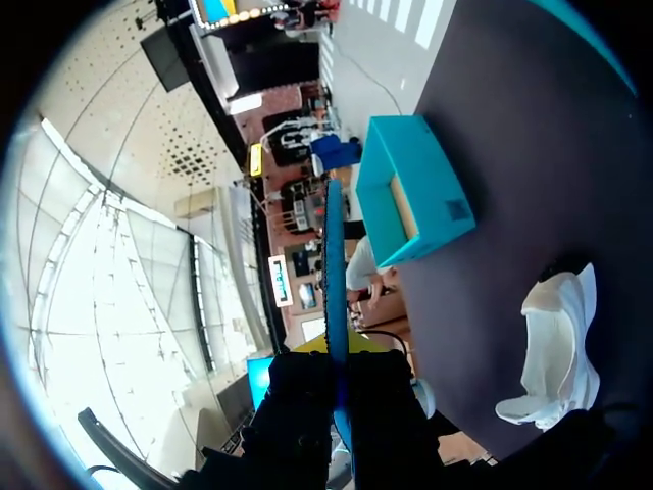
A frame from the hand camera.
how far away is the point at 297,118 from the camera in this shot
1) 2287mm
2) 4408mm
2
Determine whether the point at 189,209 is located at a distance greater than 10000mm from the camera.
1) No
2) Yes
1
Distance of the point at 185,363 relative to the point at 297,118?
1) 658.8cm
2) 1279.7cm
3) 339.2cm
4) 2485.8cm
1
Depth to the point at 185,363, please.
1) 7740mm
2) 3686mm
2
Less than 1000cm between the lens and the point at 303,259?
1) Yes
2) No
1
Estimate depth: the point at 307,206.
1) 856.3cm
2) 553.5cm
2
